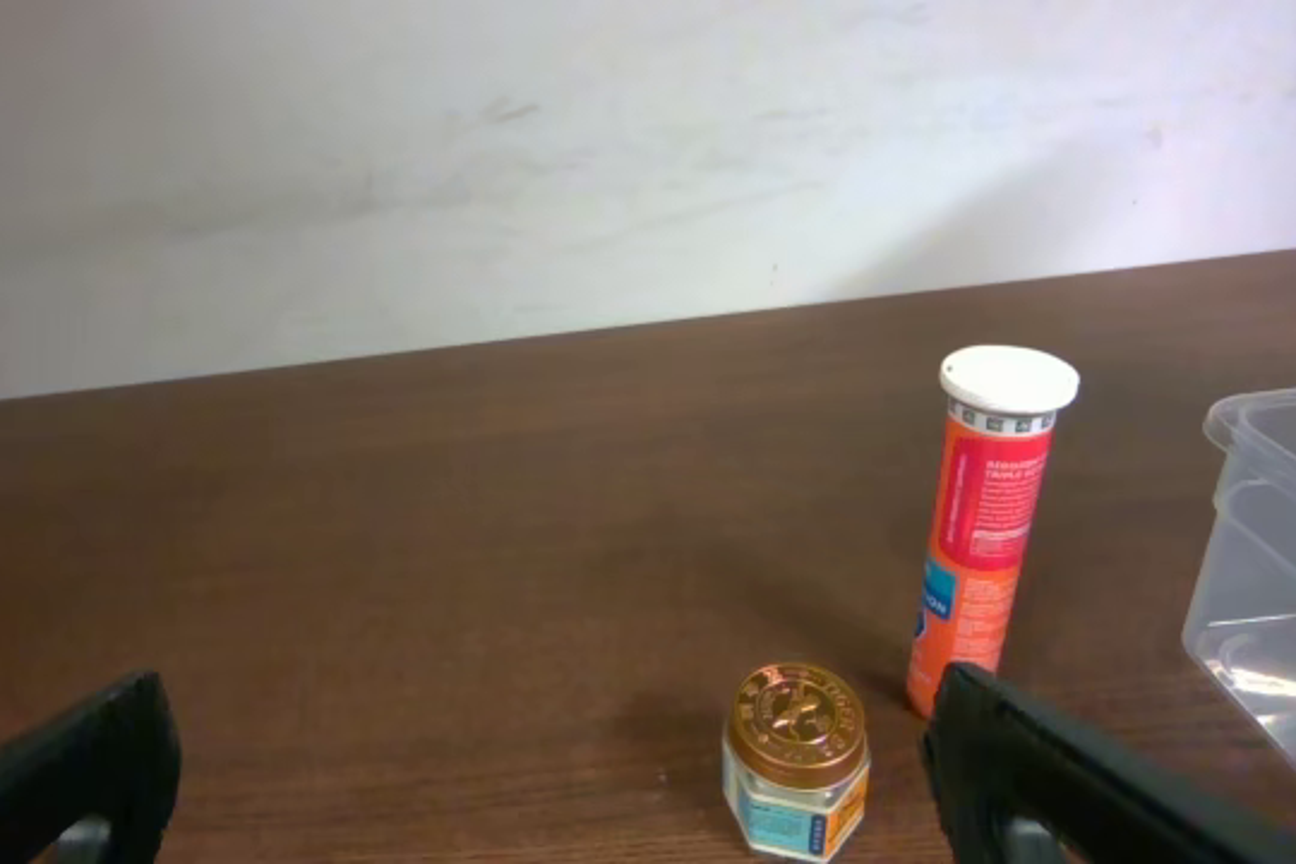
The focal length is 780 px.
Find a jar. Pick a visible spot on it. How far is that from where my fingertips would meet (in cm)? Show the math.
Where the fingertips would meet: pixel (553, 710), depth: about 9.5 cm
Jar: pixel (798, 757), depth: about 21.6 cm
Ahead = object depth - fingertip depth = 21.6 - 9.5 = 12.1 cm
Right of the fingertips: about 6.7 cm
Down from the fingertips: about 5.6 cm
Straight-line distance = sqrt(ahead^2 + right^2 + down^2) = sqrt(12.1^2 + 6.7^2 + 5.6^2) = 14.9 cm
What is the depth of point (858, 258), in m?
0.607
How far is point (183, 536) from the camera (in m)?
0.450
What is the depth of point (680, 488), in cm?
42.6
